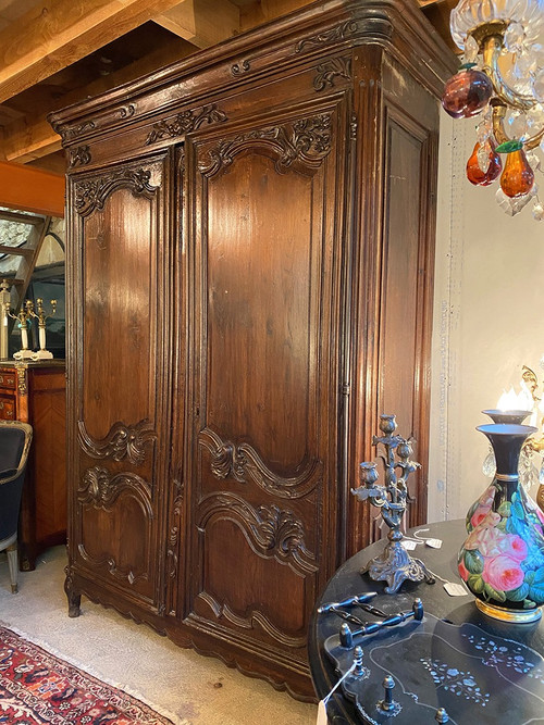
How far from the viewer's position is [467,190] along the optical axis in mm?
1958

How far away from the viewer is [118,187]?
2.22 meters

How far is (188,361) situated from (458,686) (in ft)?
4.72

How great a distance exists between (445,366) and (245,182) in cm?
102

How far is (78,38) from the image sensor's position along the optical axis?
212 cm

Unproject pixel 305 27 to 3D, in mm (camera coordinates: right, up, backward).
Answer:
(102, 1031, -1617)

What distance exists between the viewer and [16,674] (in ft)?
6.61

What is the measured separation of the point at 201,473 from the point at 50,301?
2845 millimetres

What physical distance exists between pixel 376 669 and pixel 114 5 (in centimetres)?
211

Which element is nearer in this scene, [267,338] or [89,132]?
[267,338]

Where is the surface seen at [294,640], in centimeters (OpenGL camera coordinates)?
(7, -93, -176)

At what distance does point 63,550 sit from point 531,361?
2.91 metres

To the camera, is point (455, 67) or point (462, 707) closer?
point (462, 707)

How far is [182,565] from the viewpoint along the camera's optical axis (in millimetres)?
2047

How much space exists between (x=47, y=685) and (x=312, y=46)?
2.41 metres

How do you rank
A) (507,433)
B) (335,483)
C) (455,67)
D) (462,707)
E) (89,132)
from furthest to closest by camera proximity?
(89,132)
(455,67)
(335,483)
(507,433)
(462,707)

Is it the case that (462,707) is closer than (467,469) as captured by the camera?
Yes

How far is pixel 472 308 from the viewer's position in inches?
77.0

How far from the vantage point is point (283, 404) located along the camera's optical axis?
176 cm

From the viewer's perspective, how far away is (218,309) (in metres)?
1.93

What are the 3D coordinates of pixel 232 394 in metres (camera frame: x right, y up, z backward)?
(-0.14, -0.11, -1.89)

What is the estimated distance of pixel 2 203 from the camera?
341cm

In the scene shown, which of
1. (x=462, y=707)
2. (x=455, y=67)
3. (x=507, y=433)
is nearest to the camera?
(x=462, y=707)
